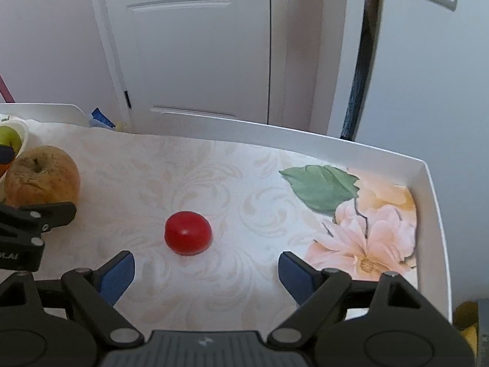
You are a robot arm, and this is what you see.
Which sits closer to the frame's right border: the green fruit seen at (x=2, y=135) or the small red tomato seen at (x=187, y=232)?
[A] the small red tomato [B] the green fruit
[A] the small red tomato
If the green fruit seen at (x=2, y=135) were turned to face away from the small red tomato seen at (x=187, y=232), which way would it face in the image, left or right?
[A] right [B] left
[B] left
